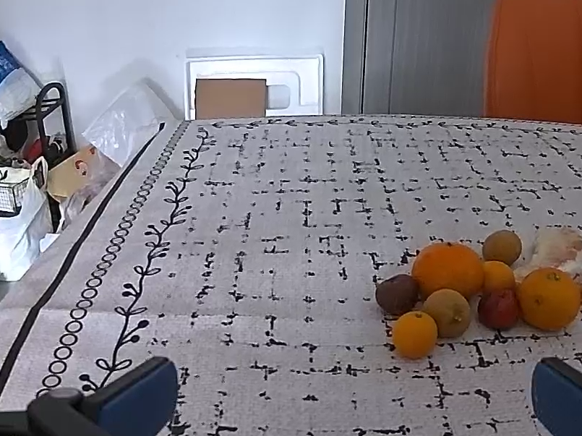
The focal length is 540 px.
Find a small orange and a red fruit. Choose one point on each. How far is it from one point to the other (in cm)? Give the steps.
Small orange: at (549, 294), depth ≈ 29.5 cm
Red fruit: at (497, 307), depth ≈ 30.2 cm
Gap in the image plane ≈ 3.1 cm
Depth gap = 30.2 - 29.5 = 0.7 cm
Total distance = sqrt(gap in the image plane^2 + depth gap^2) = sqrt(3.1^2 + 0.7^2) = 3.2 cm
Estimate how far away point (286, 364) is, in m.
0.277
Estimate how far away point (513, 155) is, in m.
0.530
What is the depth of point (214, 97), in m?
1.715
